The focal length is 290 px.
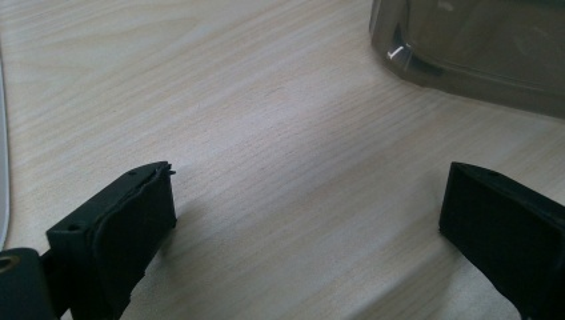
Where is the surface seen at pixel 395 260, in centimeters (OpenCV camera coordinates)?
(3.7, 3.3, 9.5)

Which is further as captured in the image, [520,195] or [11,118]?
[11,118]

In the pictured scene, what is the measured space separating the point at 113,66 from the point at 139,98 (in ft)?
0.08

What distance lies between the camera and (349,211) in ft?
0.34

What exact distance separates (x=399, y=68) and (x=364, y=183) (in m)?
0.06

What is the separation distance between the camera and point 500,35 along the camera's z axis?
0.14 meters

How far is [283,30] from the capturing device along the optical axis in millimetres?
141

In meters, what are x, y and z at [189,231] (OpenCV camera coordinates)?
(-0.032, 0.024, 0.099)

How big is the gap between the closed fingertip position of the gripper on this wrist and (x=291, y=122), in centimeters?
2.4

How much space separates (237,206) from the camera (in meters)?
0.10

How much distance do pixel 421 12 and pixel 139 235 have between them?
161 mm

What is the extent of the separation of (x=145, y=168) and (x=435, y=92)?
11.8 centimetres

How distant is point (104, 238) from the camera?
6.0 centimetres

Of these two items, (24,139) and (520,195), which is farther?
(24,139)

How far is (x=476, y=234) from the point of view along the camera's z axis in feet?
0.25

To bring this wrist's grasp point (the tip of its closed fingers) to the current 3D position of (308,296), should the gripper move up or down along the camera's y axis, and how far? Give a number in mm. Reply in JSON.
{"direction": "down", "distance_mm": 35}

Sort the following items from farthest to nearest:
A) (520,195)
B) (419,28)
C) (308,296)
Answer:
(419,28) > (308,296) > (520,195)

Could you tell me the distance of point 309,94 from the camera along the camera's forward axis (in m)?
0.12

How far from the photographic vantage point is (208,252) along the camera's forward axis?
0.10 m

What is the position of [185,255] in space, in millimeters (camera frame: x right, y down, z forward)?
(-32, 31, 95)

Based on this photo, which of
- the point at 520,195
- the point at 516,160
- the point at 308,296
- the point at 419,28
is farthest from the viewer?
the point at 419,28

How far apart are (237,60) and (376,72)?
6.3cm

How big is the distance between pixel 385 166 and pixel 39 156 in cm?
13.3

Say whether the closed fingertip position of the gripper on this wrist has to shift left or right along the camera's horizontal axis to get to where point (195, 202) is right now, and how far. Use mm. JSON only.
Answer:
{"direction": "left", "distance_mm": 41}

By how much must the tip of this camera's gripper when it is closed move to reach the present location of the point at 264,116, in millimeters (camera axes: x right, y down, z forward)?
(-17, -25, 6)

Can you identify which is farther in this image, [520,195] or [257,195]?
[257,195]

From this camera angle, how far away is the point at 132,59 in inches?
5.22
